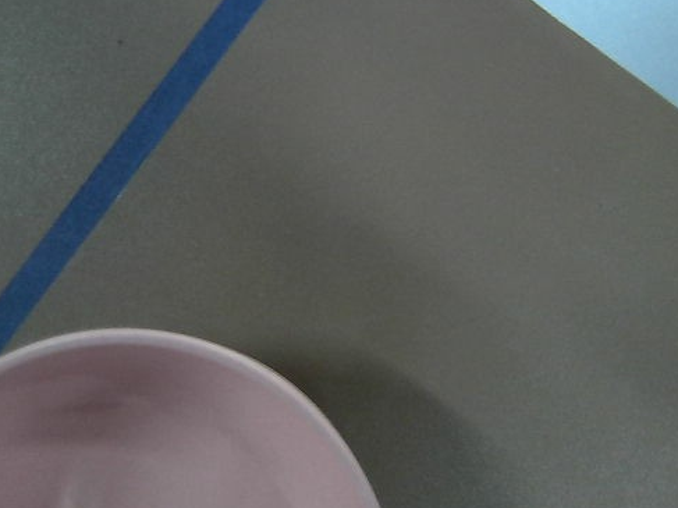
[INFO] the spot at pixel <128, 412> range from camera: 18.3 centimetres
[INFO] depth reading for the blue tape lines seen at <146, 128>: 18.7 centimetres
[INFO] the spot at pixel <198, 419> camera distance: 18.5 centimetres
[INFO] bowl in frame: yep
